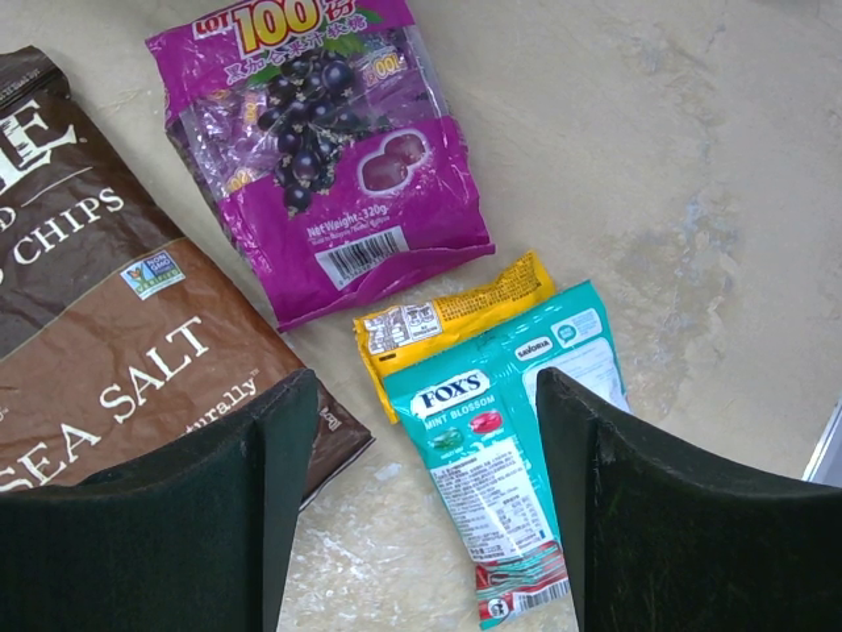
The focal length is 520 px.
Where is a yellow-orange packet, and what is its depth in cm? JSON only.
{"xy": [399, 336], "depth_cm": 28.5}
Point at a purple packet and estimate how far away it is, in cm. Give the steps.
Position in the image: (311, 125)
Edge pixels: (203, 194), (441, 96)
Size in pixels = √((441 − 203)² + (194 − 96)²) = 257 px
Real size ≈ 12.8 cm
Distance = focal length × real size / size in pixels = 520 × 12.8 / 257 = 25.9 cm
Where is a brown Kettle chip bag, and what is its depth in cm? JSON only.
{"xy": [133, 345], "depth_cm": 24.8}
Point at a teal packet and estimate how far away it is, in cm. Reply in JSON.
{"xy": [463, 402], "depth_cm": 28.6}
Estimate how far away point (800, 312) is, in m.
0.350
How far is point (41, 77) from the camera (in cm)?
27.5
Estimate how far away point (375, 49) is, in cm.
25.5
